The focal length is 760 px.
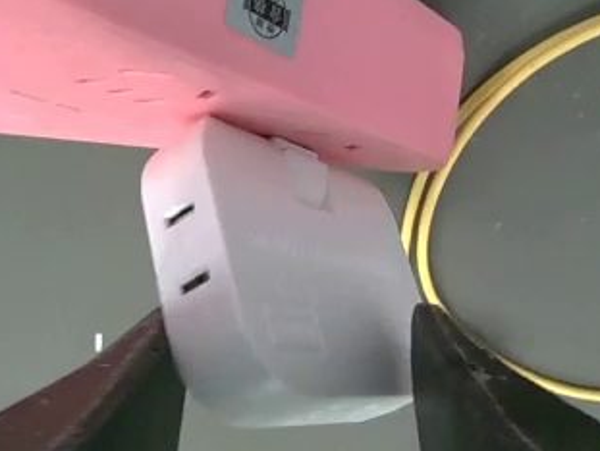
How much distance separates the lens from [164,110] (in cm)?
13.2

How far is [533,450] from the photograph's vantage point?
0.079 metres

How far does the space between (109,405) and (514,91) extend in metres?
0.133

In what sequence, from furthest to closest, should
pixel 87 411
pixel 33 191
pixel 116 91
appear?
pixel 33 191, pixel 116 91, pixel 87 411

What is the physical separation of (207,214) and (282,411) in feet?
0.116

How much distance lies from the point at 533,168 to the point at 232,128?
0.313ft

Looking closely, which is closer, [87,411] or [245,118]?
[87,411]

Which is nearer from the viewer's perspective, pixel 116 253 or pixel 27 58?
pixel 27 58

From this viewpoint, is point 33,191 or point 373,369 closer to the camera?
point 373,369

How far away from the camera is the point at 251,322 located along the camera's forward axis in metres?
0.121

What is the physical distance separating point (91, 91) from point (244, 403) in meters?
0.057

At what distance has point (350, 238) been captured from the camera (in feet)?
0.498

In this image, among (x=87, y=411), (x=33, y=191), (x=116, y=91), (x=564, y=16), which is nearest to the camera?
(x=87, y=411)

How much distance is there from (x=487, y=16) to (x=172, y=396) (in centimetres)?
11.5

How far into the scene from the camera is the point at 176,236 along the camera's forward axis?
0.423ft

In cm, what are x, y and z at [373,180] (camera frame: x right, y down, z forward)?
(2.0, -1.2, 20.4)

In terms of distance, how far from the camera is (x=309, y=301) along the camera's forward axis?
0.439 feet

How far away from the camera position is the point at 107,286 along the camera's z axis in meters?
0.235

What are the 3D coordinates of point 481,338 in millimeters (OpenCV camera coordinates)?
(54, 34, 226)

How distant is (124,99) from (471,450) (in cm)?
7.9

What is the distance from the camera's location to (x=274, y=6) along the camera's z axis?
0.119 m

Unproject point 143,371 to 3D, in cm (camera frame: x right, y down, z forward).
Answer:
(-2.2, 2.1, 10.8)

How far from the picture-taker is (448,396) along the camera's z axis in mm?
107
